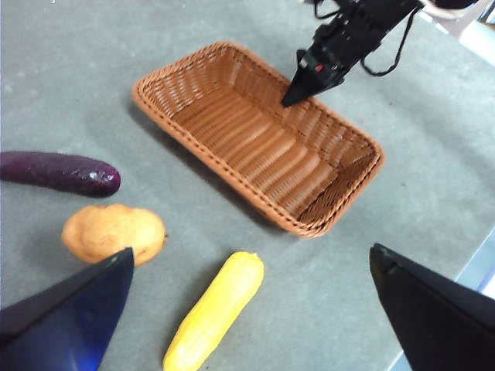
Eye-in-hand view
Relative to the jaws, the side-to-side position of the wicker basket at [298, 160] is 6.4 cm to the right.
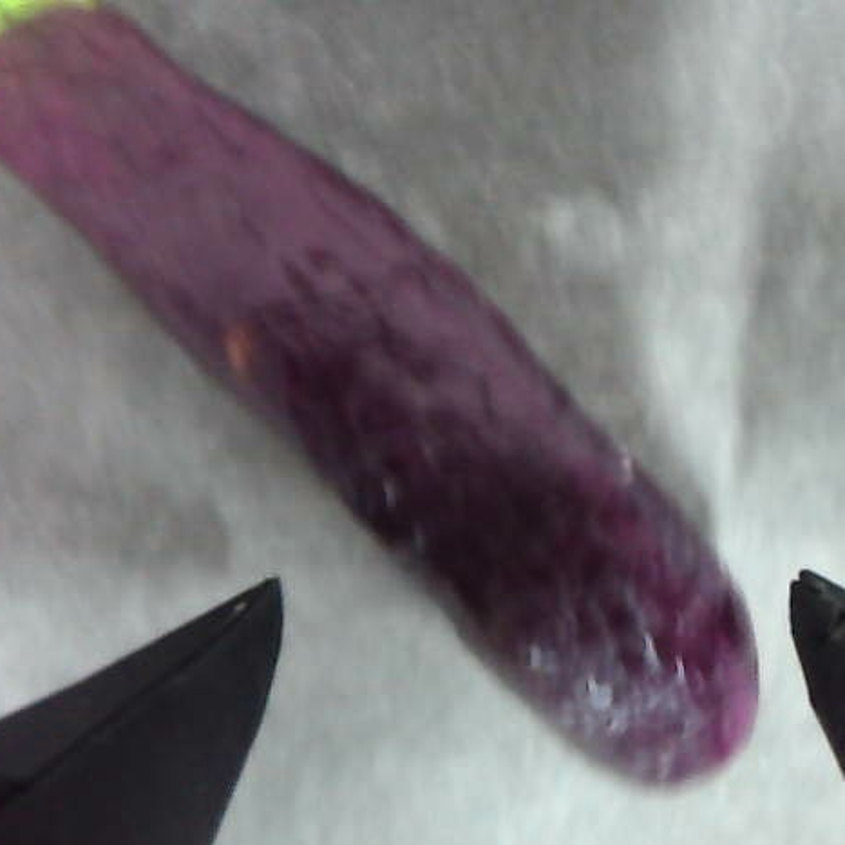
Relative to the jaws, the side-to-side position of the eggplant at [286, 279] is 3.6 cm to the left.
